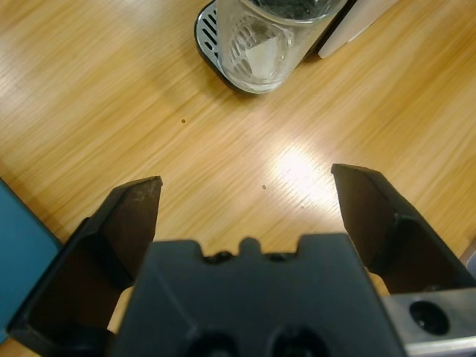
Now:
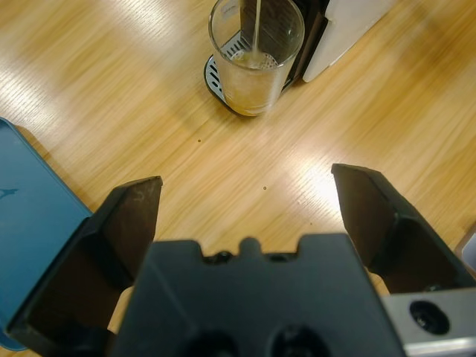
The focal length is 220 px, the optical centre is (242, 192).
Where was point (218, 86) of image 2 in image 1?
[212, 49]
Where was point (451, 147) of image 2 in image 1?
[464, 151]
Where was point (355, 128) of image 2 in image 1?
[371, 120]
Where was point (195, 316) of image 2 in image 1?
on the gripper
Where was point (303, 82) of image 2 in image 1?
[318, 58]
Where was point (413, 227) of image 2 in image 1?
on the gripper
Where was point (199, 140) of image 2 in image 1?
[184, 121]
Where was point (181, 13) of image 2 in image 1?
out of view
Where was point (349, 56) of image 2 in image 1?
[369, 33]
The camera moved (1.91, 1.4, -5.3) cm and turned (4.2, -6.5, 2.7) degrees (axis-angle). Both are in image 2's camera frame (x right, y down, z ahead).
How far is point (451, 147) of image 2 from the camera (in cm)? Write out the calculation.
Same point in image 1: (464, 151)
Lens distortion: too large to triangulate
Depth by eye ≈ 28.1 cm
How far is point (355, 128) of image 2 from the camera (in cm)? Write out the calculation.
Same point in image 1: (371, 120)
Lens distortion: small
Without the rotation = (371, 120) rotated by (-4.2, 6.5, -2.7) degrees = (400, 126)
Disparity in x = 400 - 355 = 45 px
Pixels from centre = 400 - 242 = 158 px
Depth = (focal length · move right - pixels from centre · move ahead) / disparity = (220 · 1.91 - 158 · (-5.3)) / 45 = (420.2 - (-837.4)) / 45 = 1257.6 / 45 = 27.9 cm
